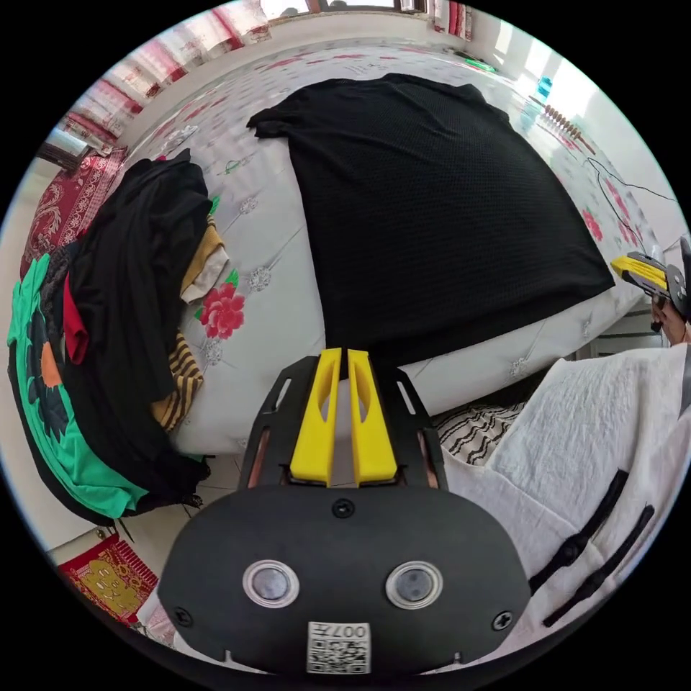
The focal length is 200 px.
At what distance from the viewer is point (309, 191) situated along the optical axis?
9.96 inches

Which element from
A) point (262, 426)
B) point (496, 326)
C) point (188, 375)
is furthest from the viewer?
point (188, 375)

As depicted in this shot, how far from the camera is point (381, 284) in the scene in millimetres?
239

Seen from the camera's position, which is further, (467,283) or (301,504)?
(467,283)

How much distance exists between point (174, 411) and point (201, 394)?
0.061 meters

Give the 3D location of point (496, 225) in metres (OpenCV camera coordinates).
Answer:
(0.224, -0.189, 0.223)

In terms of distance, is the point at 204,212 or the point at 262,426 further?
the point at 204,212

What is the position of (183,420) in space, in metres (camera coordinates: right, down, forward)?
(-0.290, 0.123, 0.271)

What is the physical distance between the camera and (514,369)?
227mm

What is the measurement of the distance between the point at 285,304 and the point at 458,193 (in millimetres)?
313

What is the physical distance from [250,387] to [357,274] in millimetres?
208

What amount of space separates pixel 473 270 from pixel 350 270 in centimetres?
16.5

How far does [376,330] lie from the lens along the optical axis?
0.781ft

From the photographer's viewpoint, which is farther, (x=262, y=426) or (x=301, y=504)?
(x=262, y=426)

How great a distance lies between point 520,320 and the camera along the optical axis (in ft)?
0.725

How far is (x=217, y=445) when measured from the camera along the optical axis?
0.909ft

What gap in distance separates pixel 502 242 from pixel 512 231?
0.039m

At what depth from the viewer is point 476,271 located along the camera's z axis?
8.97 inches

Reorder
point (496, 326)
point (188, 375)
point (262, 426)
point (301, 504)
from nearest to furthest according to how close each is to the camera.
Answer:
1. point (301, 504)
2. point (262, 426)
3. point (496, 326)
4. point (188, 375)

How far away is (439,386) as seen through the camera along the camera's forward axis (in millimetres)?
236

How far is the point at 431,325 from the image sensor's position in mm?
232

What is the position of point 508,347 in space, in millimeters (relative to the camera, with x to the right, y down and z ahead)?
(217, -4, 225)

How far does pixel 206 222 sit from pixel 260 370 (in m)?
0.266
